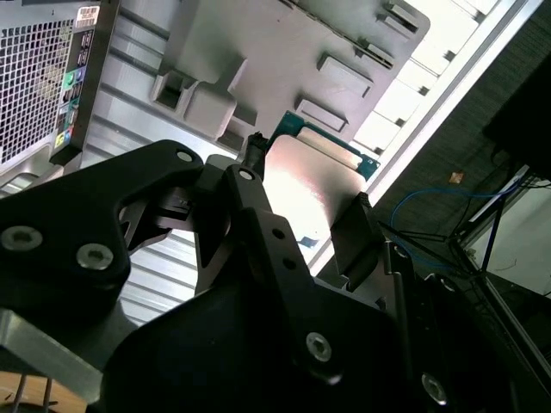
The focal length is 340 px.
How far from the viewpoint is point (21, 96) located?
0.253m

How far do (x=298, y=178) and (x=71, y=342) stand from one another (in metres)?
0.113

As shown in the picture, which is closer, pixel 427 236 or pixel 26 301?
pixel 26 301

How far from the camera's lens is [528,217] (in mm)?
1276

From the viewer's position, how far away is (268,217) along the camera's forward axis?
3.77 inches

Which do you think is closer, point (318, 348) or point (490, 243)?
point (318, 348)

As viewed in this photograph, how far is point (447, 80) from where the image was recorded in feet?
1.158

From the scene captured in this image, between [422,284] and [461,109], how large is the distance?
1.295 metres

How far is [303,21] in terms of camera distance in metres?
0.319

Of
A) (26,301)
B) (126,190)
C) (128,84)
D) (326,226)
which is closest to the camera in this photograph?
(26,301)

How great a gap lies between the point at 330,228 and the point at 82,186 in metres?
0.113

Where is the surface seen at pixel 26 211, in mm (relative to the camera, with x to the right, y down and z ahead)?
(-49, 1, 67)

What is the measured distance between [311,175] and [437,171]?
4.352ft

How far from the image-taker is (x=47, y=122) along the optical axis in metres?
0.309

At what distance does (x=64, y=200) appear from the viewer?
0.074m

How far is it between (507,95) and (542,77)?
105mm

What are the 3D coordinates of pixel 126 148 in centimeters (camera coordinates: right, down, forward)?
(-17.4, -6.5, 39.8)

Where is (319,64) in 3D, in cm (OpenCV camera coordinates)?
(4.5, -13.8, 33.8)

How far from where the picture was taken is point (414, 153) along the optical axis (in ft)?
1.295

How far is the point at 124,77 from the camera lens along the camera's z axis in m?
0.353

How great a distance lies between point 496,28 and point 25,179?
0.481m

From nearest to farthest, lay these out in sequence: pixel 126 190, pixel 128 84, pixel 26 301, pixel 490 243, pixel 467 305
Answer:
pixel 26 301 < pixel 126 190 < pixel 467 305 < pixel 128 84 < pixel 490 243

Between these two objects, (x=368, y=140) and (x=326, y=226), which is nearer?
(x=326, y=226)
